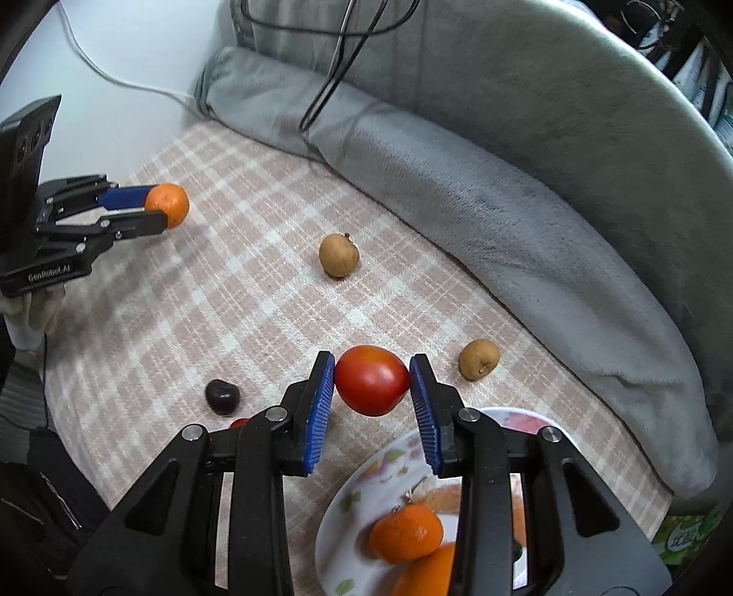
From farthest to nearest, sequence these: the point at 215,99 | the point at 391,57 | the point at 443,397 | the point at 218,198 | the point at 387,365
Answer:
the point at 215,99, the point at 218,198, the point at 391,57, the point at 387,365, the point at 443,397

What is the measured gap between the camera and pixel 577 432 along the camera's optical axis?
157 mm

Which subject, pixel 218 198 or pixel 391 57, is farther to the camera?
pixel 218 198

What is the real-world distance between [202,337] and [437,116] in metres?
0.248

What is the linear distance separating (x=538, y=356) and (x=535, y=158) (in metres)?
0.146

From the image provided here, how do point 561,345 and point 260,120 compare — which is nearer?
point 561,345

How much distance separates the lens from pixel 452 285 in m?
0.206

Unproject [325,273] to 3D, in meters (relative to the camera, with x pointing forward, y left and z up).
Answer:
(0.205, 0.032, 0.012)

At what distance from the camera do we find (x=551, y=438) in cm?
6.0

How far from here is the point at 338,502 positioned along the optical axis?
11.4cm

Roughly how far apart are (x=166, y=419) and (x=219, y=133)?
0.322 meters

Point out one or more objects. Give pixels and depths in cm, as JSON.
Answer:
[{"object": "tomato", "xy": [371, 379], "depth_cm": 10.8}, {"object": "dark cherry", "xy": [221, 395], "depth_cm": 14.8}, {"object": "brown fruit", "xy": [478, 365], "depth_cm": 16.2}]

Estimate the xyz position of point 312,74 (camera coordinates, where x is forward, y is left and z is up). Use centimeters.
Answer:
(22.5, 5.7, 22.0)

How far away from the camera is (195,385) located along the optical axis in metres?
0.164

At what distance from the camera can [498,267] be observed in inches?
7.24

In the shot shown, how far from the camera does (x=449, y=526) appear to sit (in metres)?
0.128

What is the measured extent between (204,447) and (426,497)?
0.127 m

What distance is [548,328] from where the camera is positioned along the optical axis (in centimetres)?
17.7
